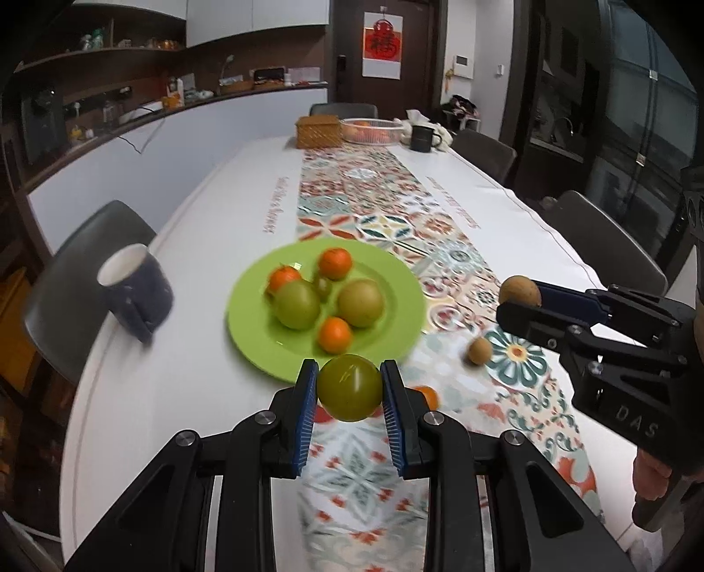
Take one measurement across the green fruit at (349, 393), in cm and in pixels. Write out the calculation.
Actual span ≈ 3.0 cm
Endpoints: (349, 353), (349, 422)
Apparent span = 422 - 353 = 69 px
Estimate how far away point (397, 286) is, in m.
0.316
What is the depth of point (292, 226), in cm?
43.9
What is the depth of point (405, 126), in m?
0.899
